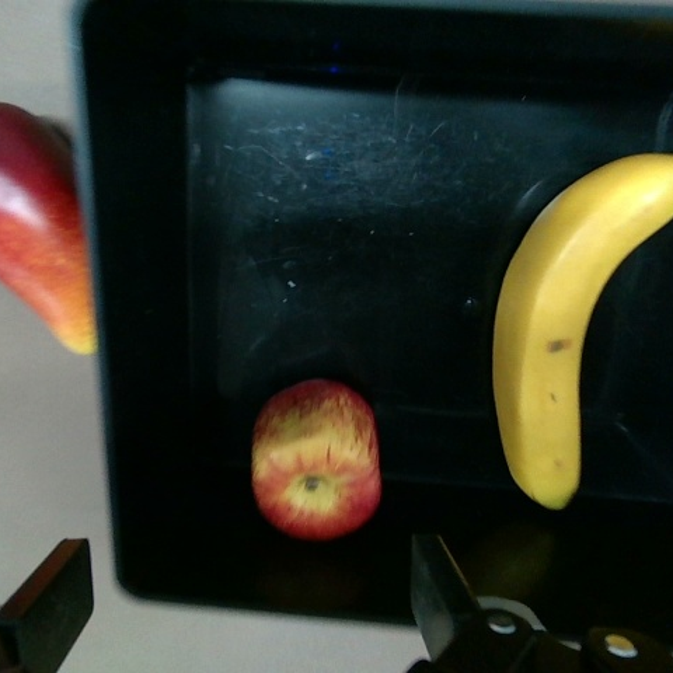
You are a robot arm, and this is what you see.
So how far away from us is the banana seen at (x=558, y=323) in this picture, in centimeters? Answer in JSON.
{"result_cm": 25}

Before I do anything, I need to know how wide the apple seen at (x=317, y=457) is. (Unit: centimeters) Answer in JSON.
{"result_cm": 6}

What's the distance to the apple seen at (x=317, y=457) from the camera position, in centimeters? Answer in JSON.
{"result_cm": 25}

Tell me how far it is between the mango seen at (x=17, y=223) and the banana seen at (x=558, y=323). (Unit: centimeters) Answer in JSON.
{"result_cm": 24}

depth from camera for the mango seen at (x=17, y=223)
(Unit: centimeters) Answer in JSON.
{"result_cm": 23}

